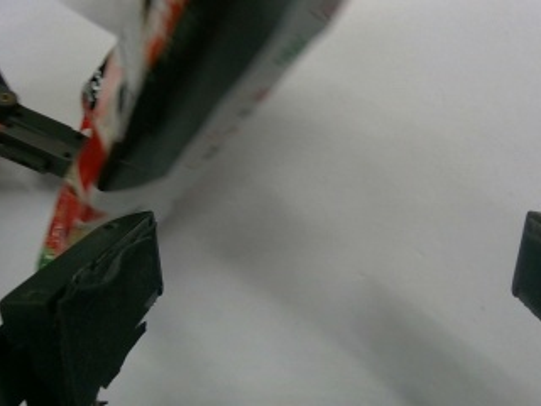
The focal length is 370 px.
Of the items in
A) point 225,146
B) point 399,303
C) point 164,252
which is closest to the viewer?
point 399,303

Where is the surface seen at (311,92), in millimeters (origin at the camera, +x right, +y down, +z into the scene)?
(25, -66, 216)

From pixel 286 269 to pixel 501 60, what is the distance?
17.4cm

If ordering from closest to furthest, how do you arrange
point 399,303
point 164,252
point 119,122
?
point 119,122 → point 399,303 → point 164,252

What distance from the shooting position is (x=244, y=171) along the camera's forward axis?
19.8 cm

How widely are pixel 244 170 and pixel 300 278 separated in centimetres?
6.8

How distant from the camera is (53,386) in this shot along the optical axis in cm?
6.1

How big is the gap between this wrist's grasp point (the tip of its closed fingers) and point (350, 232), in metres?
0.061

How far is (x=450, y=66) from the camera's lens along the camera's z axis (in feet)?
0.677

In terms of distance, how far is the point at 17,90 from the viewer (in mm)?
271

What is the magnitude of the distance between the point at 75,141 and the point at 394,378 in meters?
0.183

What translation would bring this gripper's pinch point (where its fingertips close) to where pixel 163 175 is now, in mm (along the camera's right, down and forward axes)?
(-55, -16, 16)

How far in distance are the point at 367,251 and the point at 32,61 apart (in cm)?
28.1

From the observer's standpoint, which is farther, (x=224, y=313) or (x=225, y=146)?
(x=225, y=146)

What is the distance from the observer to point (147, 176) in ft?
0.410

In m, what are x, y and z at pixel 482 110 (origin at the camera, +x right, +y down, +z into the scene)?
(0.114, -0.050, 0.187)

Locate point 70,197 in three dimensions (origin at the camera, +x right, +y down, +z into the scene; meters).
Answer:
(-0.077, -0.002, 0.150)

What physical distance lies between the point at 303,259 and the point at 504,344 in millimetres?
87

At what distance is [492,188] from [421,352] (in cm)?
8.4

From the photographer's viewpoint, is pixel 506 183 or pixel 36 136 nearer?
pixel 506 183

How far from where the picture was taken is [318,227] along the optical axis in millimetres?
173

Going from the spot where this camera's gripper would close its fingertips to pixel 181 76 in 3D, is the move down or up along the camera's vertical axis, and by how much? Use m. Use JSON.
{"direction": "up", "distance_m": 0.037}

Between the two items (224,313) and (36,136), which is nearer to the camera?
(224,313)

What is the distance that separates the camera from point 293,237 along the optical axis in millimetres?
173

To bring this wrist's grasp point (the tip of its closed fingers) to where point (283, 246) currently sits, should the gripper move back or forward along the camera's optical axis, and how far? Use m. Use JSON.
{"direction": "forward", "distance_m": 0.061}

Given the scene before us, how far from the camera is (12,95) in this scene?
0.188m

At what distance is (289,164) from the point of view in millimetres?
194
